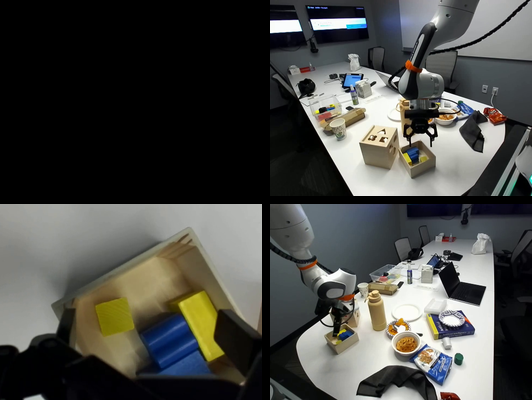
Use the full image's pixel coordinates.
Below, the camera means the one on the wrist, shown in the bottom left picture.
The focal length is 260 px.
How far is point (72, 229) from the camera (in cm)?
27.9
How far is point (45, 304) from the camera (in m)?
0.27
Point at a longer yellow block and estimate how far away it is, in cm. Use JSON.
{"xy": [200, 324], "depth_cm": 23.5}
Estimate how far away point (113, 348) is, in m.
0.26
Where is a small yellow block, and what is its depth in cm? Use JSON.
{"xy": [115, 316], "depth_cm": 23.9}
